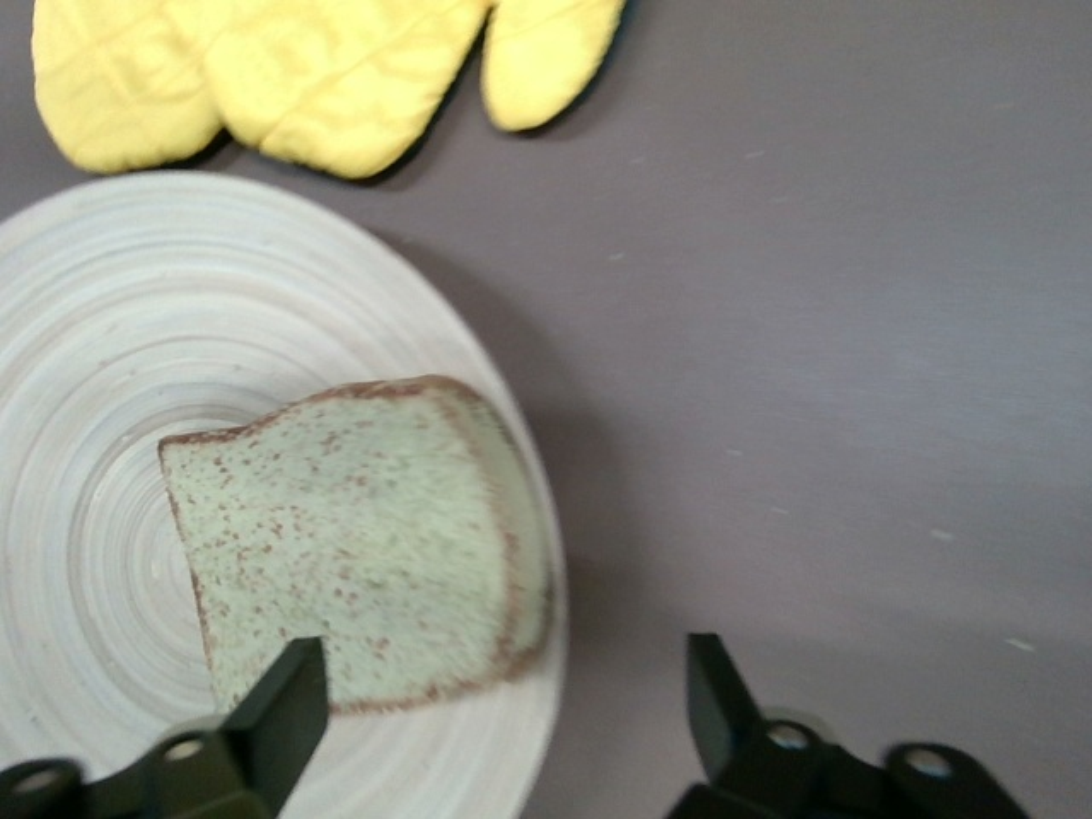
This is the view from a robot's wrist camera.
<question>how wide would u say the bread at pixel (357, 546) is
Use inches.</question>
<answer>4.6 inches</answer>
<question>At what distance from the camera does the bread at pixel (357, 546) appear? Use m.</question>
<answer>0.206 meters</answer>
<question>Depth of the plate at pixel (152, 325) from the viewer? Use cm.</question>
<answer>24.5 centimeters</answer>
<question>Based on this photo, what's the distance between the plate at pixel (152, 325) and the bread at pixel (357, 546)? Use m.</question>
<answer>0.122 meters</answer>
